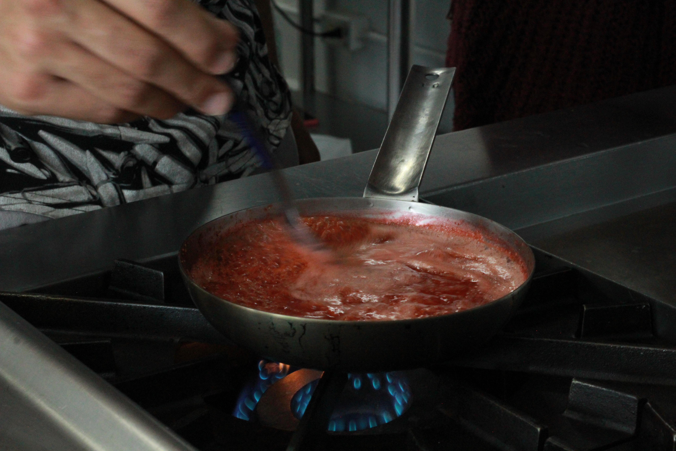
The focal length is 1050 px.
Of the pan rim and the gas burner at pixel column 299, row 387, which sits deeper in the scene?
=> The gas burner.
which of the surface at column 110, row 239 and the surface at column 192, row 95 does the camera see from farther away
=> The surface at column 110, row 239.
Distance from camera: which is greater, the surface at column 595, row 313 or the surface at column 149, row 243?
=> The surface at column 149, row 243.
Please compute the straight-line distance between the pan rim at pixel column 364, row 321 and the gas burner at pixel column 299, row 387. Give it in metres.
=> Approx. 0.144 meters.
Using depth, how far is the surface at column 595, row 313 from the surface at column 110, row 239? Give it in metres.
=> Approx. 0.427 meters.
